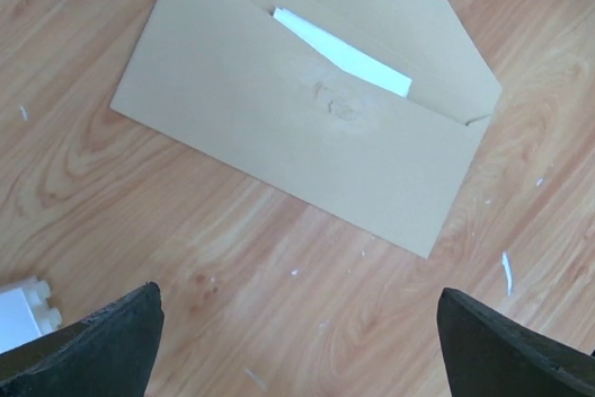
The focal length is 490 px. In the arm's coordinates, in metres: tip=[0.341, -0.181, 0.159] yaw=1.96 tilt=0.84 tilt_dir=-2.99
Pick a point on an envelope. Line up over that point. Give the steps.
Envelope: at (363, 149)
Spot straight below the gripper: (235, 250)
Error right in the image ~ 0.081 m
Error up in the image ~ 0.063 m
Image right, in the arm's axes = (cos(yaw), sin(yaw)) = (cos(1.96), sin(1.96)) = (-0.379, 0.925)
Image up, in the arm's axes = (-sin(yaw), cos(yaw)) = (-0.925, -0.379)
Move = error right * image right + error up * image up = 0.081 * (-0.379, 0.925) + 0.063 * (-0.925, -0.379) = (-0.089, 0.051) m
Goal = tip + move = (0.341, -0.181) + (-0.089, 0.051) = (0.252, -0.130) m
Length of the move = sqrt((-0.089)**2 + 0.051**2) = 0.103 m
Lined up before the move (within 0.02 m)? 0.103 >= 0.02, so no
